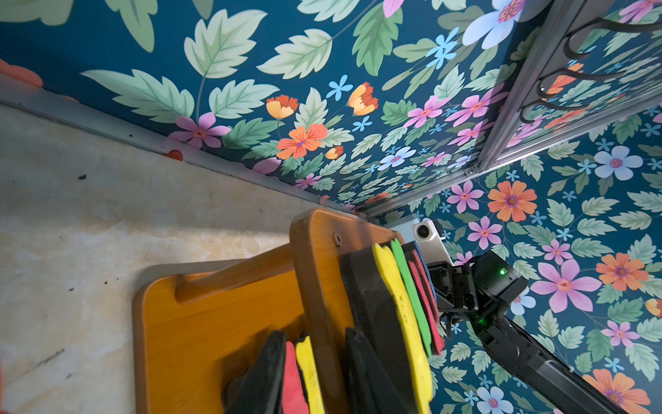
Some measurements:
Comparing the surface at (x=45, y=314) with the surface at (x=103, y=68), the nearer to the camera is the surface at (x=45, y=314).
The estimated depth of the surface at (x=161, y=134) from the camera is 22.9 centimetres.
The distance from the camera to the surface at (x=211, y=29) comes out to 16.3 centimetres.
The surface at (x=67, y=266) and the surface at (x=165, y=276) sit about 5.4 centimetres from each other.
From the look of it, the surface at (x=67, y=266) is 13.2 centimetres from the camera.
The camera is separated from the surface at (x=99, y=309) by 13.8 centimetres.
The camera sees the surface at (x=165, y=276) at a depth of 17.1 centimetres.
